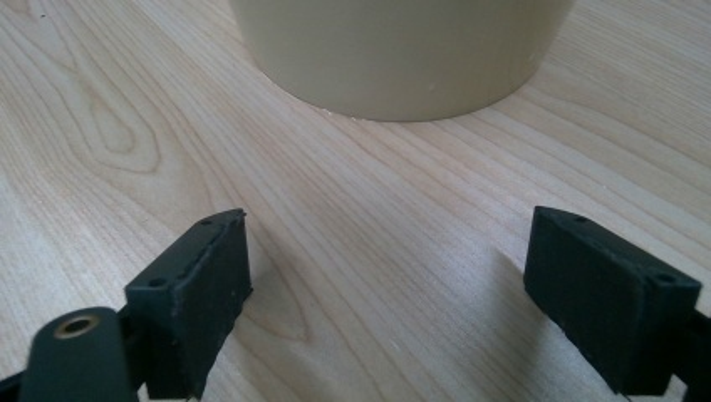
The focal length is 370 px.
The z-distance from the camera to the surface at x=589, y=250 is 6.9cm.
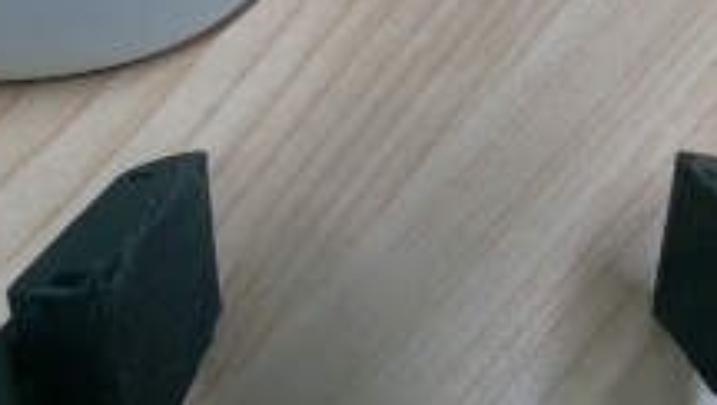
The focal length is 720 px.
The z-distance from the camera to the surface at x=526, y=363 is 10.0cm.
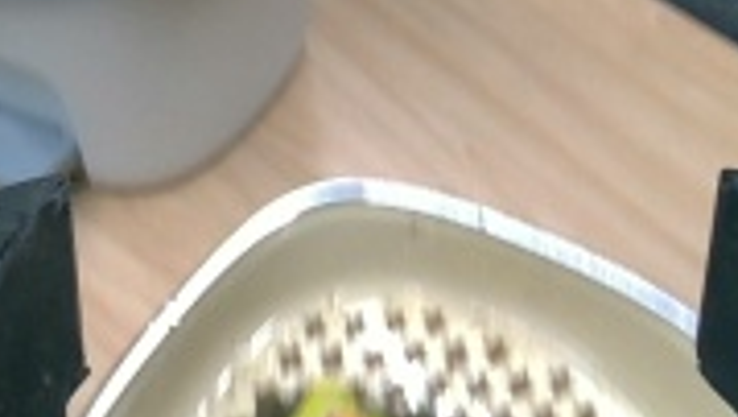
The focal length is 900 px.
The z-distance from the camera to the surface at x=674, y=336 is 23.0cm.
